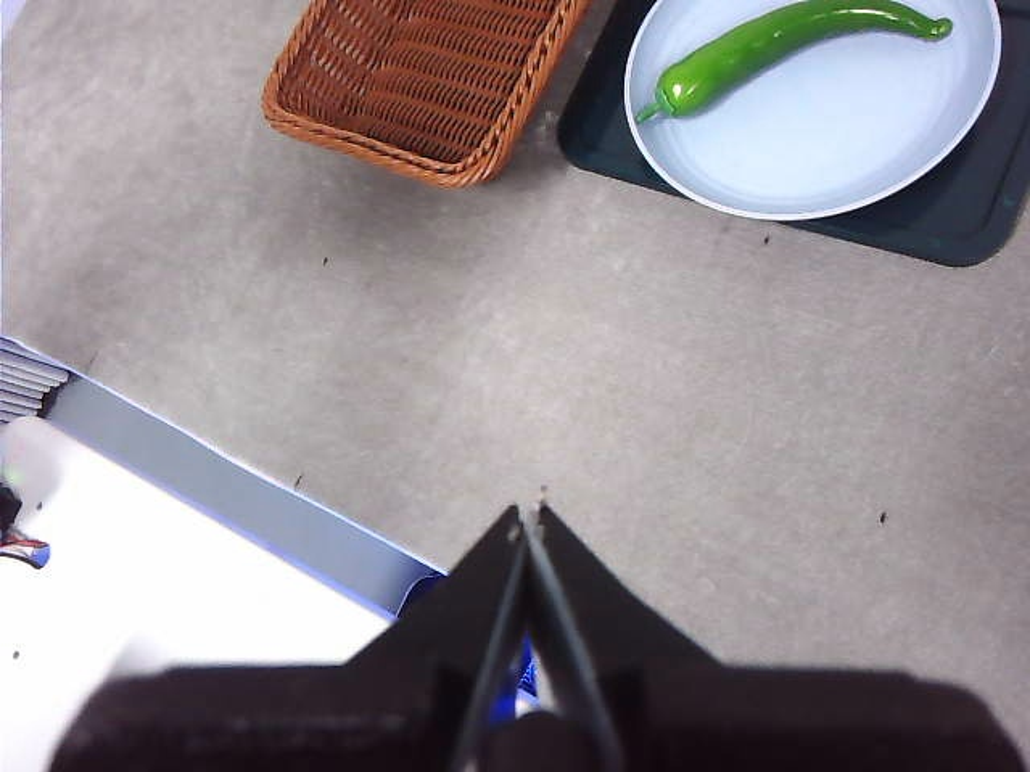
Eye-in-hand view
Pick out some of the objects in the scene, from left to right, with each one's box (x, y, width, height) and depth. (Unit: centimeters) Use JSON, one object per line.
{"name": "brown wicker basket", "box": [262, 0, 327, 187], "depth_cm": 51.4}
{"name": "black tray", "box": [558, 0, 472, 267], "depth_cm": 38.8}
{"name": "white plate", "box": [624, 0, 377, 220], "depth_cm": 41.7}
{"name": "green chili pepper", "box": [636, 0, 317, 124], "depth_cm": 42.5}

